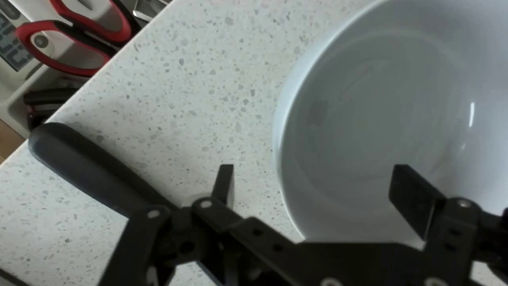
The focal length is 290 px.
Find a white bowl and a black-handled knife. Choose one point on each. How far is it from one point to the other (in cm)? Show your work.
White bowl: at (394, 99), depth ~ 21.6 cm
Black-handled knife: at (64, 150), depth ~ 18.3 cm
Offset across the image ~ 22.6 cm
Depth offset = 21.6 - 18.3 = 3.3 cm
Straight-line distance = sqrt(offset across the image**2 + depth offset**2) = sqrt(22.6**2 + 3.3**2) = 22.8 cm
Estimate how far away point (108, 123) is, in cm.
20.1
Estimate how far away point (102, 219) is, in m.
0.223
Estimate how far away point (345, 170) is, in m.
0.227
